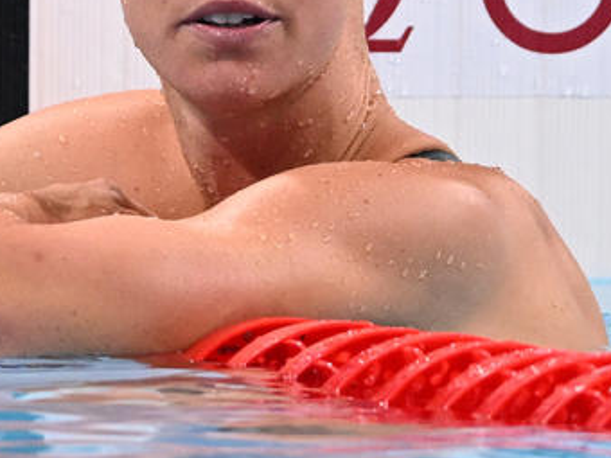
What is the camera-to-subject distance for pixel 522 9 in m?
12.5

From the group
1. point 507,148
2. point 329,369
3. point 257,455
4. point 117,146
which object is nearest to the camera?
point 257,455

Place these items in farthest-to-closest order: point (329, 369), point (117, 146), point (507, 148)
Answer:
point (507, 148) > point (117, 146) > point (329, 369)

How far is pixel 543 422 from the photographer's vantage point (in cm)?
569

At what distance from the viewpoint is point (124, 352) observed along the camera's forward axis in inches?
262

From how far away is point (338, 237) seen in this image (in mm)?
6608

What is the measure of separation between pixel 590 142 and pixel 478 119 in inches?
12.3

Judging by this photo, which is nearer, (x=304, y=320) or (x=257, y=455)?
(x=257, y=455)

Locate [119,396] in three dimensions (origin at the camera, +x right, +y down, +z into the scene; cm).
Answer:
(-24, 22, 596)

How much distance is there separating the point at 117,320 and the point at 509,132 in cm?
610

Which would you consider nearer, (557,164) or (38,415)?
(38,415)

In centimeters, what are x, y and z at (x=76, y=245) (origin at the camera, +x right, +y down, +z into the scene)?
(-32, 2, 632)

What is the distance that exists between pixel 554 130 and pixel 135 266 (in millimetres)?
6197

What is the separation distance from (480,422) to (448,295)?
1124 millimetres

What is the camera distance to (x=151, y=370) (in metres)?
6.49

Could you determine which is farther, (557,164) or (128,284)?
(557,164)

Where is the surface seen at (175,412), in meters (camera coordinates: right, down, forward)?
(-0.16, 0.23, 5.69)

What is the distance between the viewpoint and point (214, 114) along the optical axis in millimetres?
7001

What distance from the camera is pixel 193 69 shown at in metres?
6.67

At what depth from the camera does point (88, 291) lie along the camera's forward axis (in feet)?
20.9

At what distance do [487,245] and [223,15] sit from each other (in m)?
0.51

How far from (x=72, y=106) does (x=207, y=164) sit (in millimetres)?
749

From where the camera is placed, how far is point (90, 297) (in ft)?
20.9
